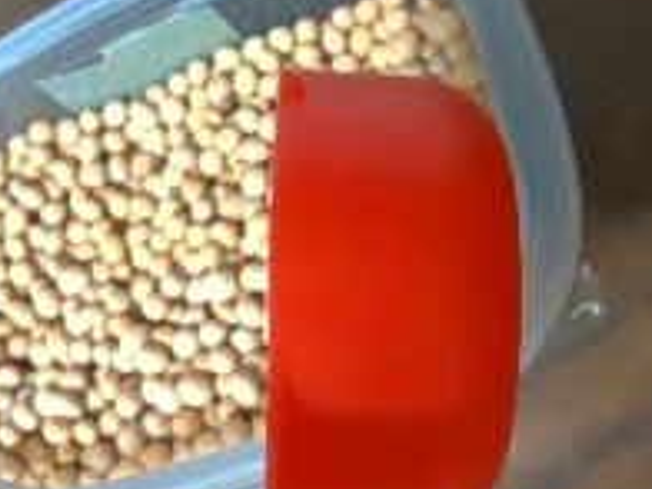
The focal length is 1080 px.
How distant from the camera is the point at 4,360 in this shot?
0.253 m

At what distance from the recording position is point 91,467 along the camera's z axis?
236 mm

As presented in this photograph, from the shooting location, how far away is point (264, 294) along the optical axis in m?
0.235

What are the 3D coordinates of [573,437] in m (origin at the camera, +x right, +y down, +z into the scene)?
(0.058, 0.045, 0.252)

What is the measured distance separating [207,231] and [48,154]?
0.050 meters

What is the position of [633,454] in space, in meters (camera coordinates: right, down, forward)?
(0.070, 0.048, 0.246)

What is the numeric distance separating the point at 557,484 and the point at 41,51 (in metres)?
0.156

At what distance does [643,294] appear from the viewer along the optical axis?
25.5cm

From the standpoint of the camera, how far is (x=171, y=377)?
0.769 ft

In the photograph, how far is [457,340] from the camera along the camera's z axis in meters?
0.105

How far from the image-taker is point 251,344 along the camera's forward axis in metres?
0.231

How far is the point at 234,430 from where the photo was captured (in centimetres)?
22.2

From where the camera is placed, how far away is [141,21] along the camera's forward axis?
0.251m

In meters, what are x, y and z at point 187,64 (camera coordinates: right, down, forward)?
(-0.033, -0.042, 0.262)
